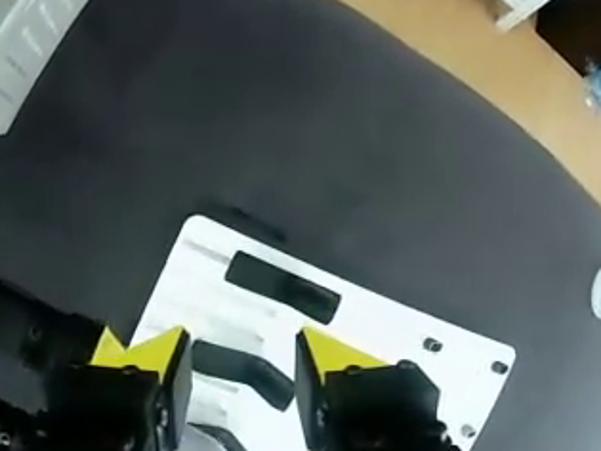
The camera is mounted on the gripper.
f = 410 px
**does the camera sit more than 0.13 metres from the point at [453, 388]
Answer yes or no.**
Yes.

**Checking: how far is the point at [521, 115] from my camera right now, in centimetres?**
It's roughly 122.8 centimetres from the lens.

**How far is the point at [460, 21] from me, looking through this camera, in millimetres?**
About 1193 millimetres.

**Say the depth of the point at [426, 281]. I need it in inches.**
Approximately 11.7 inches.

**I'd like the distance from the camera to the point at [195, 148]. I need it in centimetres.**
Approximately 26.0 centimetres.

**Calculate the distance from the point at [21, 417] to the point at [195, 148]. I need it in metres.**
Somewhere around 0.198 metres.

